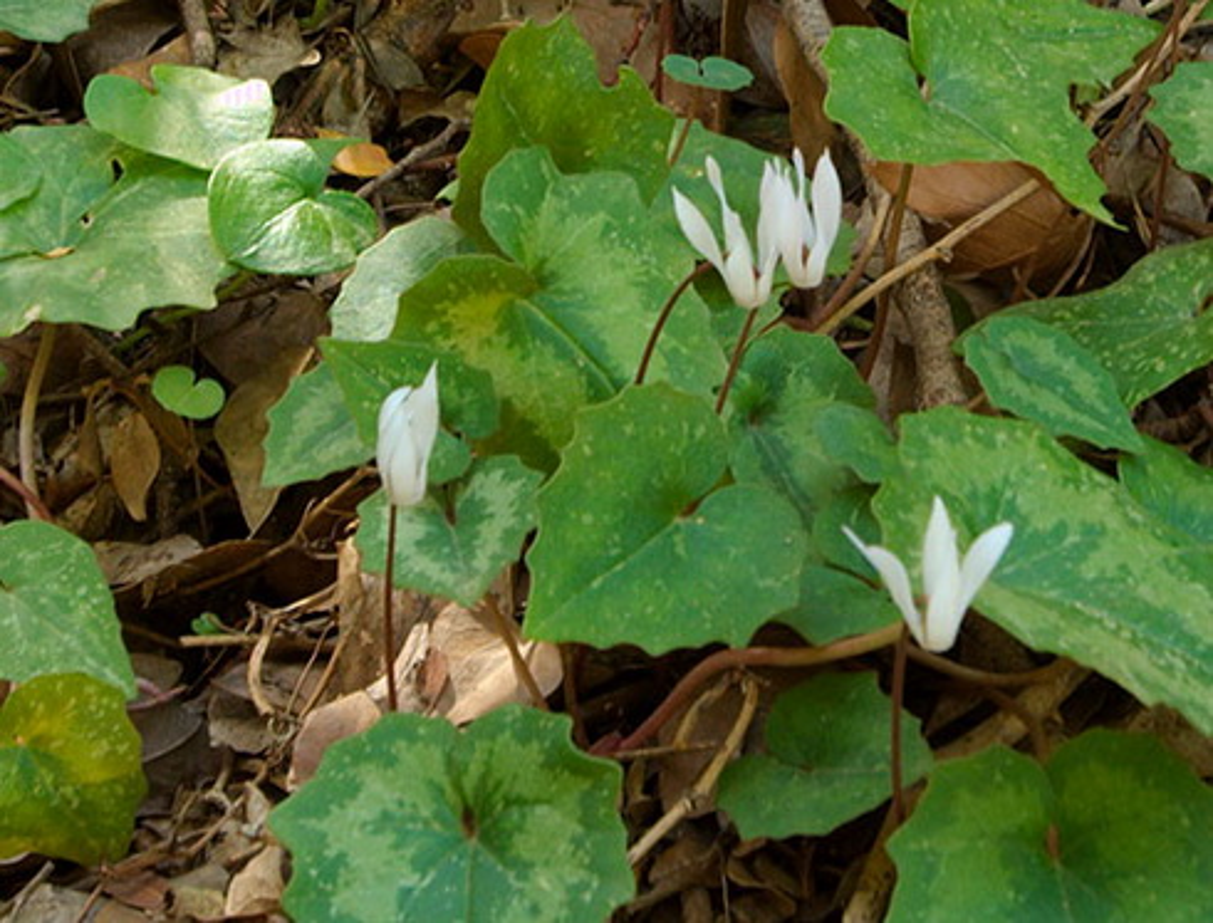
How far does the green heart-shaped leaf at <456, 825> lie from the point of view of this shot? 39.7 centimetres.
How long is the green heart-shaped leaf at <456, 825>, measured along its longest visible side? 5.6 centimetres.
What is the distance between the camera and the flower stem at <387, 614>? 42.4 centimetres.
